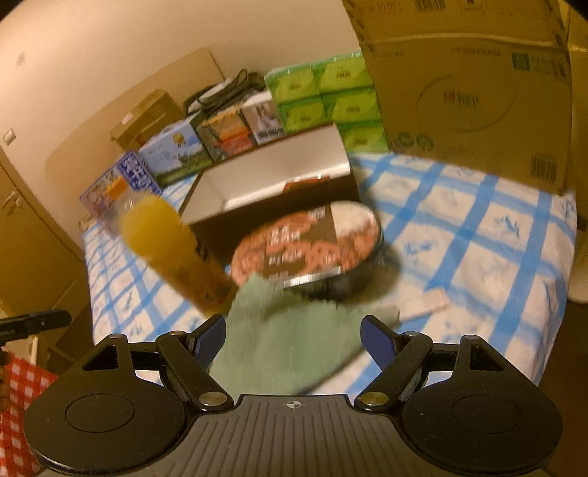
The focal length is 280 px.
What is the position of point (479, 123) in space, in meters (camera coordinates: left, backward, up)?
(-0.326, -0.362, 0.229)

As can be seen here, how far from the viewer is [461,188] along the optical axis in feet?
1.398

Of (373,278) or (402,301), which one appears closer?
(402,301)

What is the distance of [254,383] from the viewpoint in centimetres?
30.5

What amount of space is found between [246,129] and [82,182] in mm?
1273

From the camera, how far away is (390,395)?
63 mm

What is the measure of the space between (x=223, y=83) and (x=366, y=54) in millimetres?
1323

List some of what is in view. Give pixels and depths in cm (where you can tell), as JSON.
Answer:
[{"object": "red packet", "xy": [305, 182]}, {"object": "pale green fluffy cloth", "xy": [294, 341], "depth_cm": 32.4}]

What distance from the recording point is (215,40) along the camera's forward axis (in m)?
1.379

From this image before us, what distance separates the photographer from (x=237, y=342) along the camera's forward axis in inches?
13.10

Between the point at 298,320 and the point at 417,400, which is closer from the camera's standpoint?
the point at 417,400

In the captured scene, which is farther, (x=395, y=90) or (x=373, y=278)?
(x=395, y=90)

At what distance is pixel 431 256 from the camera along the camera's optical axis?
36.7cm

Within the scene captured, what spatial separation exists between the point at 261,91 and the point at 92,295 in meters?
1.301

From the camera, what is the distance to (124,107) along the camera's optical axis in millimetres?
1308

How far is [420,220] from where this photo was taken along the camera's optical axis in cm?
42.0

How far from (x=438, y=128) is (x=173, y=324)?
63.6 cm

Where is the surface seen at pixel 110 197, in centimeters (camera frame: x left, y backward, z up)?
(24.0, -29.7, 7.4)
